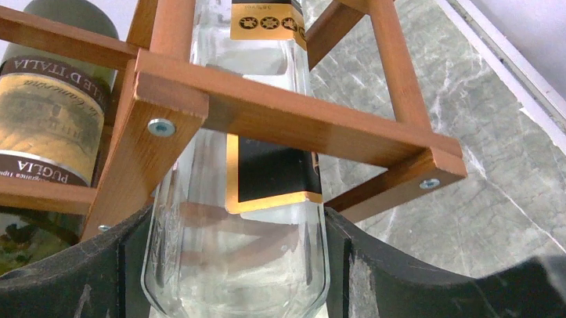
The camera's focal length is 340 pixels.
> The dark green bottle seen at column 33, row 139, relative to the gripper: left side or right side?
left
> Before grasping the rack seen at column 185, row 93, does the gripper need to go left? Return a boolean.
true
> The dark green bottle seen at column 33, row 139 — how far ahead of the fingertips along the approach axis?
around 6.1 centimeters
